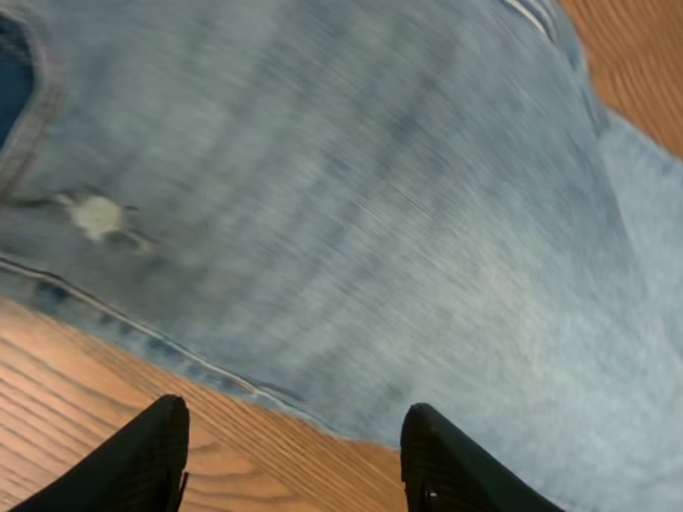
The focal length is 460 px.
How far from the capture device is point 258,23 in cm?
19.7

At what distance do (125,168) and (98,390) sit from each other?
109 mm

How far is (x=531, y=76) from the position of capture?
24.8 cm

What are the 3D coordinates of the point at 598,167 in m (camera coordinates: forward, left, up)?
(0.277, -0.146, 0.051)

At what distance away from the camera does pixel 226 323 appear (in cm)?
22.7

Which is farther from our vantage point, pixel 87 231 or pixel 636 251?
pixel 636 251

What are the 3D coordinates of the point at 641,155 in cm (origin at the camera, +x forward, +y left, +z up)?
(28.5, -17.4, 5.9)

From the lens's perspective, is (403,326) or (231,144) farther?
(403,326)

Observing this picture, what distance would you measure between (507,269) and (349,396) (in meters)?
0.116

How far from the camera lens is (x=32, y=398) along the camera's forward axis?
0.205 metres

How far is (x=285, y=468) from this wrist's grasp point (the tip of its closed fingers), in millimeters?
190

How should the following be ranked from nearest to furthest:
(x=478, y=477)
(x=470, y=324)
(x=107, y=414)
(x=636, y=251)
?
(x=478, y=477) < (x=107, y=414) < (x=470, y=324) < (x=636, y=251)

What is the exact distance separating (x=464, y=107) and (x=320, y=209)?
0.090m

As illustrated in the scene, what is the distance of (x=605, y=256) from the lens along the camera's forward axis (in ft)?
0.974

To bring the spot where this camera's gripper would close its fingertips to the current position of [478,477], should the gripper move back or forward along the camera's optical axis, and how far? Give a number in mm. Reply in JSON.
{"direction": "back", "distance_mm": 30}

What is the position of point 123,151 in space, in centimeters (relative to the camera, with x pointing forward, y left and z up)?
(19.2, 9.5, 4.5)

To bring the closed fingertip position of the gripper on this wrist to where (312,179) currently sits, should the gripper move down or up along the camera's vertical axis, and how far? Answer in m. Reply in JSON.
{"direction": "up", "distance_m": 0.071}

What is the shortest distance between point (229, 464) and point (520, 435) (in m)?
0.190

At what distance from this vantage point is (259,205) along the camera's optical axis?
0.218 meters

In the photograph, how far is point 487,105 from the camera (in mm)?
243

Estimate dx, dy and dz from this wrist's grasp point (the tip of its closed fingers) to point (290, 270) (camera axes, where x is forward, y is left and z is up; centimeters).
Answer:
(13.7, 1.6, 2.6)

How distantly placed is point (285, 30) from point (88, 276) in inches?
5.55

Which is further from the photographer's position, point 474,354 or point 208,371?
point 474,354

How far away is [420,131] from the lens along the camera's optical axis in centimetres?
23.5

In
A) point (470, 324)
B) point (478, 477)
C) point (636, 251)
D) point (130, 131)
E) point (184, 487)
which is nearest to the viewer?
point (478, 477)

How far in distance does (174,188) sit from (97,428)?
127 millimetres

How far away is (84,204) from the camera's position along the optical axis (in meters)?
0.192
